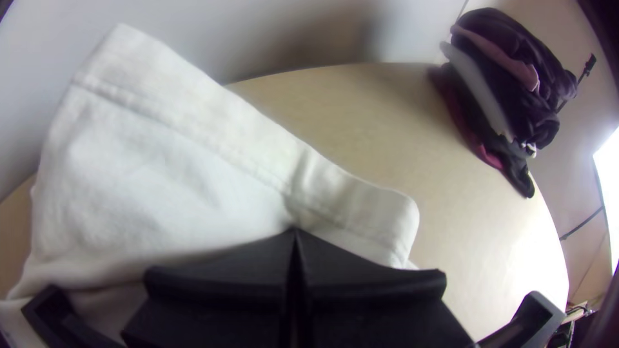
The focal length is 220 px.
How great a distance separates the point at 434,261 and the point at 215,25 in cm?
35.7

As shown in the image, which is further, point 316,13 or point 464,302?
point 316,13

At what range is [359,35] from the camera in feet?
1.29

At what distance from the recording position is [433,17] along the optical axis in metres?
0.42

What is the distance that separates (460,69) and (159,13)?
42.2 centimetres

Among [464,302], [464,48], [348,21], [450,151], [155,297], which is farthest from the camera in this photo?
[348,21]

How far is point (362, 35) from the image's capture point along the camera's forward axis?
395mm

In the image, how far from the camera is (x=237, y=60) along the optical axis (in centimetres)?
31.1

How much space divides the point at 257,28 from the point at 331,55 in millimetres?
190

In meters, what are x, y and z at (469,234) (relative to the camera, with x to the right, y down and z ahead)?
(0.154, 0.049, 0.146)

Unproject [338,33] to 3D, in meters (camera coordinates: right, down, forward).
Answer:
(0.088, -0.284, 0.364)

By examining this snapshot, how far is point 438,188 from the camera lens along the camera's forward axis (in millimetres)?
163

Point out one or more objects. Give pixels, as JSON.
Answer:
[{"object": "white cloth", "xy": [161, 149]}]

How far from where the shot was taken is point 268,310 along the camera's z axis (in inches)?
1.43

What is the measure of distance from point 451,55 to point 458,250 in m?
0.31

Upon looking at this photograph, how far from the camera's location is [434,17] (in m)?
0.42

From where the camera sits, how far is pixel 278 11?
26.7 cm

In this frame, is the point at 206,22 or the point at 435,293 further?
the point at 206,22
